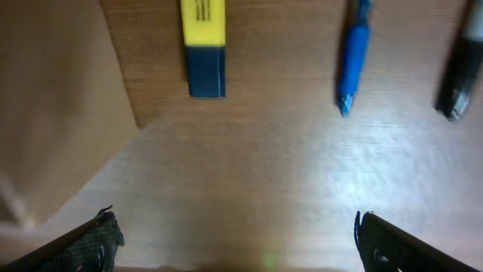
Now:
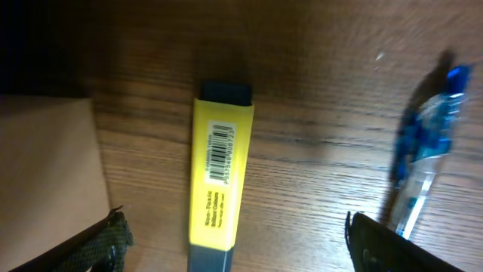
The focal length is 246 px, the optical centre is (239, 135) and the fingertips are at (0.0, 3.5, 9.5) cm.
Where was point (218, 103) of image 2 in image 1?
out of view
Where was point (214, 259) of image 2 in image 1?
[209, 61]
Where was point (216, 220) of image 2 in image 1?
[205, 12]
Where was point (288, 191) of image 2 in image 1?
out of view
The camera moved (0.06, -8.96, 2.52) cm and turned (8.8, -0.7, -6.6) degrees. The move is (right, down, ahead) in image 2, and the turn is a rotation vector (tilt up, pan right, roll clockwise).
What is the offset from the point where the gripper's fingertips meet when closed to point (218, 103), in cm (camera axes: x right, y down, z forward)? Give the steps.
In image 1: out of view, so can't triangulate
Depth ≈ 10.2 cm
Right of the camera = (x − centre x) × depth / focal length = (218 − 239) × 10.2 / 246 = -0.9 cm
Down from the camera = (y − centre y) × depth / focal length = (103 − 135) × 10.2 / 246 = -1.3 cm
From the fingertips = (right, down, depth) − fingertips = (-0.9, -1.3, 10.2) − (0.0, 3.5, 9.5) = (-0.9, -4.8, 0.7) cm
Between the fingers? no
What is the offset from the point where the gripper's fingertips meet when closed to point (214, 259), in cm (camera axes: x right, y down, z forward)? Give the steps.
In image 1: (209, 61)
Lens distortion: small
With the camera's turn undone = (209, 61) rotated by (-8.8, 0.7, 6.6) degrees = (219, 98)
Shift in y = 98 − 259 = -161 px
Pixels from centre = 98 − 135 = -37 px
Depth = (focal length × move down − pixels from centre × move ahead) / shift = (246 × (-8.96) − (-37) × 2.52) / (-161) = (-2204.16 − (-93.24)) / (-161) = -2110.92 / (-161) = 13.1 cm
Right of the camera = (x − centre x) × depth / focal length = (214 − 239) × 13.1 / 246 = -1.3 cm
Down from the camera = (y − centre y) × depth / focal length = (259 − 135) × 13.1 / 246 = 6.6 cm
From the fingertips = (right, down, depth) − fingertips = (-1.3, 6.6, 13.1) − (0.0, 3.5, 9.5) = (-1.3, 3.1, 3.6) cm
Between the fingers? no
